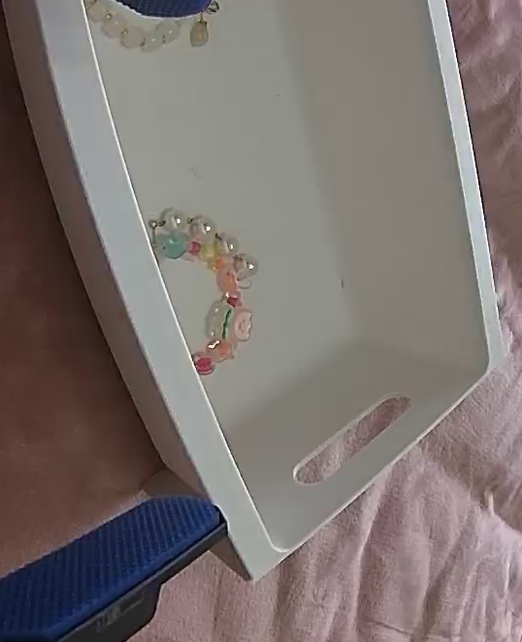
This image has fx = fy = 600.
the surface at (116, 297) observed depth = 18.3 cm.
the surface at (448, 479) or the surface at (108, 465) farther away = The surface at (448, 479).
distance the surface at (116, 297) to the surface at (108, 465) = 13.3 cm.
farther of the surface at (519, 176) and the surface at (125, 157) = The surface at (519, 176).
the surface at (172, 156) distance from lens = 28.4 cm.
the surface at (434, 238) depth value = 29.2 cm.
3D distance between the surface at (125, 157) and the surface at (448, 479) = 38.2 cm.
